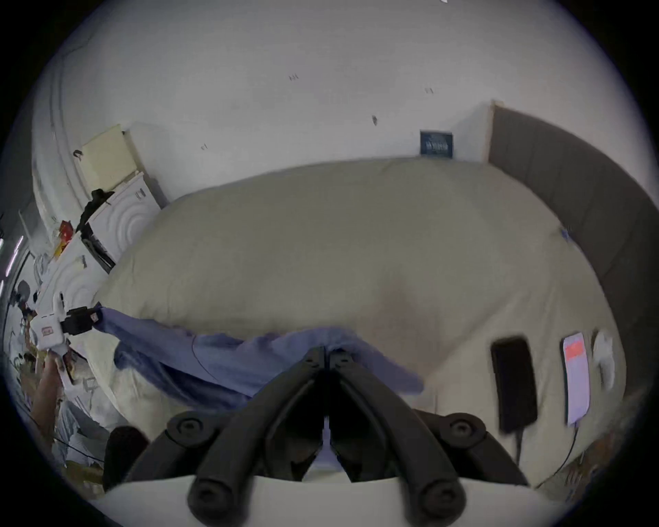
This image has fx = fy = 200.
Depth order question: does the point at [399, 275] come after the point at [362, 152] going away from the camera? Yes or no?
no
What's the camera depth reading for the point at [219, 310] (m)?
0.344 meters
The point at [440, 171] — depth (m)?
0.593 meters
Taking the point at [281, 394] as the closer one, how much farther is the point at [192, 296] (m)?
0.323 meters
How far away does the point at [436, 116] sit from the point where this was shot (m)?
0.645 meters
